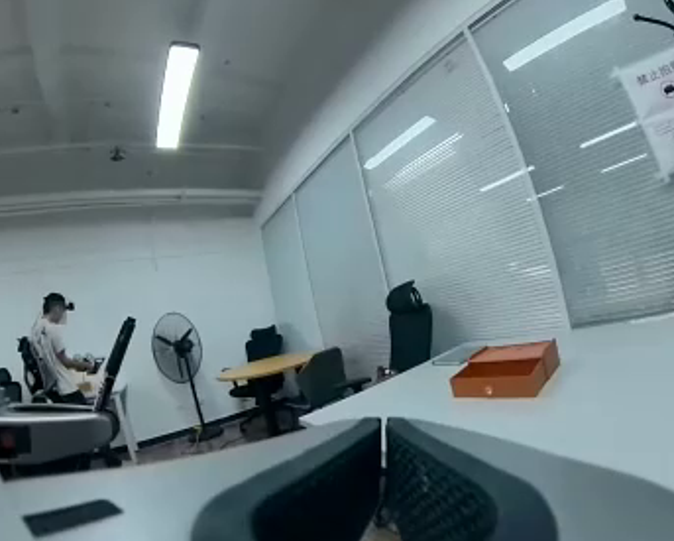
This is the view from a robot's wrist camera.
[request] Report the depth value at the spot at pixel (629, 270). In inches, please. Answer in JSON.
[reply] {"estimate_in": 32.7}
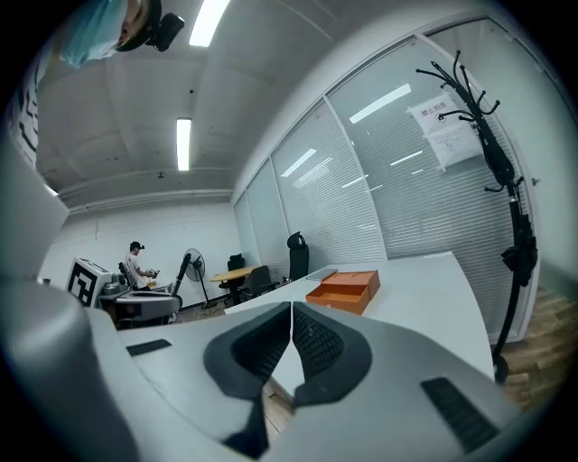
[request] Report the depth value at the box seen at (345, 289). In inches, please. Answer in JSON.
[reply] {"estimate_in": 22.1}
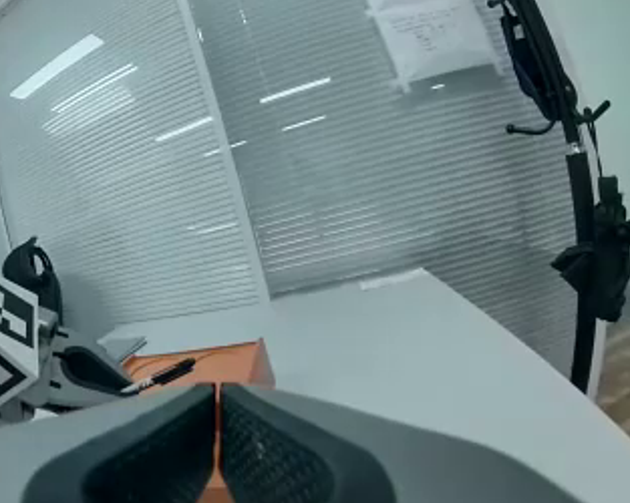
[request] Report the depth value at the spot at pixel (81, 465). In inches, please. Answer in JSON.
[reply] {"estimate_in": 1.6}
